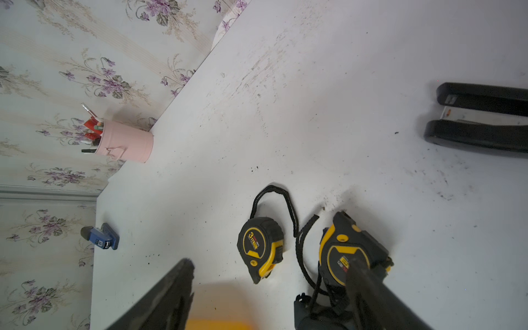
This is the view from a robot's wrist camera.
Prompt: how far away is the black stapler at 483,123 from the camera in this shot
A rough figure will do.
Response: ~15 cm.

Prompt: If I want the jaws centered on the black stapler at 483,123 vertically in the wrist view, how far up or down do I go? A rough figure will do.
Response: 5 cm up.

Prompt: Is the black stapler at 483,123 leftwards compared to the claw?
Response: No.

